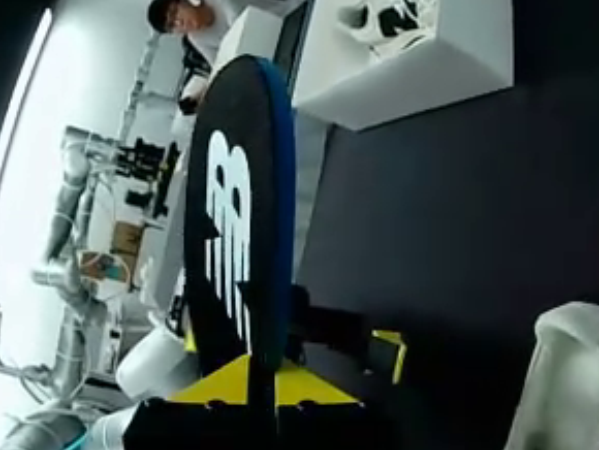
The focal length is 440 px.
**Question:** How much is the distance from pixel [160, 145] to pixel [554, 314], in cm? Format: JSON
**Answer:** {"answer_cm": 437.0}

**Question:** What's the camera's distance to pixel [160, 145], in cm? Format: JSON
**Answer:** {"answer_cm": 423.7}

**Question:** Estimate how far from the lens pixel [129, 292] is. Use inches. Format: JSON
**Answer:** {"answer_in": 163.8}

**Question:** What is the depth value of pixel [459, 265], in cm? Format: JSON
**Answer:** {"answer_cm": 50.9}

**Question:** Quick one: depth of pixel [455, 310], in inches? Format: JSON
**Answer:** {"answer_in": 19.6}

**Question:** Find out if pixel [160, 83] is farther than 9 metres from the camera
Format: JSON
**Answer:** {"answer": false}

